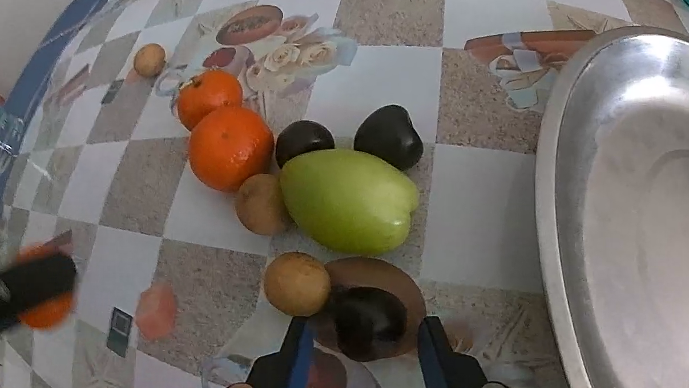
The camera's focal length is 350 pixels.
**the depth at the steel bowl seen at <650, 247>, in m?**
approx. 0.119 m

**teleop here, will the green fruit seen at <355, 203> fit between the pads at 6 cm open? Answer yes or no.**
yes

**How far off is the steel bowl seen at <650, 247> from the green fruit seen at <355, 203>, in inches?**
approx. 5.3 in

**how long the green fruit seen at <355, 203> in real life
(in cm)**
approx. 5.2 cm

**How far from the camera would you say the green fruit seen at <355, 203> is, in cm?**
approx. 11.6 cm

